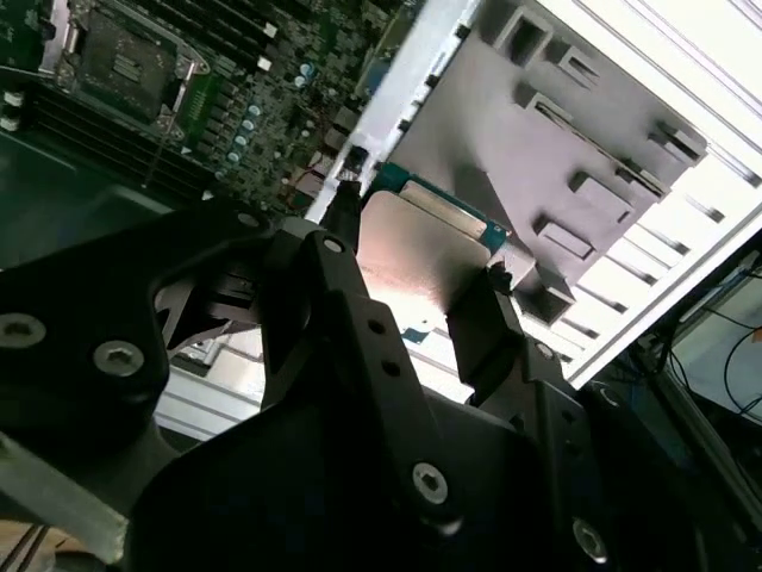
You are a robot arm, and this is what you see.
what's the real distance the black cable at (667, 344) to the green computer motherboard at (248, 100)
129.8 centimetres
